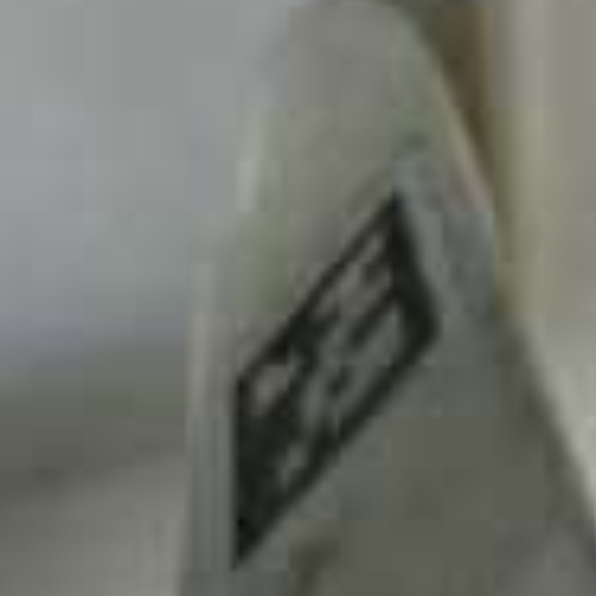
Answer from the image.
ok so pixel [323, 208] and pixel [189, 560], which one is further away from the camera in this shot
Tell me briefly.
Pixel [323, 208] is deeper.
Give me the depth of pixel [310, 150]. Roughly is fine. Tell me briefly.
Depth: 122 mm.
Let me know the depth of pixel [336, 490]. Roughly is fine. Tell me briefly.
It's about 81 mm away.
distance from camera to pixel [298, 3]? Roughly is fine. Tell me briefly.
About 142 mm from the camera.
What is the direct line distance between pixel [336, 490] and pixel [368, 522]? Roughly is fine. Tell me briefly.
They're about 6 mm apart.
